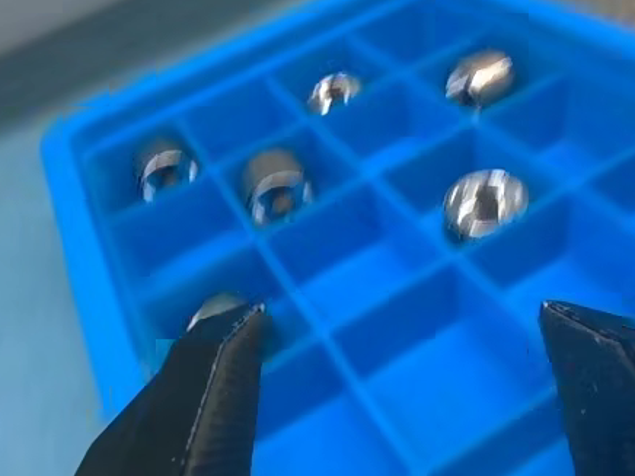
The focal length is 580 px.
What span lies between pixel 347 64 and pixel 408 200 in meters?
0.112

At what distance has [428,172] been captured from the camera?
23.9 centimetres

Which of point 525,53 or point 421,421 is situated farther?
point 525,53

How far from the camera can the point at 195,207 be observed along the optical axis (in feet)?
0.865

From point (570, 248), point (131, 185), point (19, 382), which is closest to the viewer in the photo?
point (570, 248)

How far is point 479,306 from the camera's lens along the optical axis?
7.28 inches

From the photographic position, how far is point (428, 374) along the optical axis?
0.634 feet

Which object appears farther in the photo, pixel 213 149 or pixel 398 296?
pixel 213 149

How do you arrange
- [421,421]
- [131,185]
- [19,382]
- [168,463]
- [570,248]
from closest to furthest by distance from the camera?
[168,463]
[421,421]
[570,248]
[19,382]
[131,185]

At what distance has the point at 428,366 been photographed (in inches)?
7.69

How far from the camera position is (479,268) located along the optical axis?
19.9 centimetres

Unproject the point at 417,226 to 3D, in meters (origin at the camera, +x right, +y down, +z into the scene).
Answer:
(0.037, -0.004, 0.209)

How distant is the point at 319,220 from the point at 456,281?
0.064 m

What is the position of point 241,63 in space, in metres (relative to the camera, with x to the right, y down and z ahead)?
(-0.039, -0.089, 0.300)

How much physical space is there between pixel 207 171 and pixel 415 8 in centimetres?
15.1

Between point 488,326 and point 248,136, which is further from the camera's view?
point 248,136

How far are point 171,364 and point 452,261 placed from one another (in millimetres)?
130

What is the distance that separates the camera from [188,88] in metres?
0.297

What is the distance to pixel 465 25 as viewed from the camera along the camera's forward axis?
0.298 m

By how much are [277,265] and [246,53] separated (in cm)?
13.7

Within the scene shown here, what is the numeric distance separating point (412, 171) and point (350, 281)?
52 millimetres

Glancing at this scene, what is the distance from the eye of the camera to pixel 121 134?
29.0 cm

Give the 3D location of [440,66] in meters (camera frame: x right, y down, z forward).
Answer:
(0.061, -0.084, 0.282)
